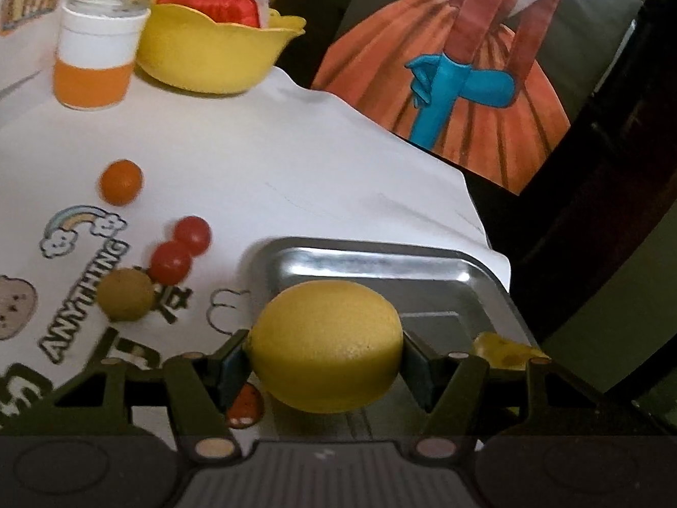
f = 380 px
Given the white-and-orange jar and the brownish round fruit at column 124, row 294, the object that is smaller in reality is the brownish round fruit.
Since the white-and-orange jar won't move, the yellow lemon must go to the left in the image to meet it.
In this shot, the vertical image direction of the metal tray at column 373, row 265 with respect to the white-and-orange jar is down.
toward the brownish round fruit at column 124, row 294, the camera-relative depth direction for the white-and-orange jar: closer
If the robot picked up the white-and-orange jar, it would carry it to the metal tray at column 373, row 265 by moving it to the right in the frame.
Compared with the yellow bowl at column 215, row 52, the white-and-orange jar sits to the left in the photo.
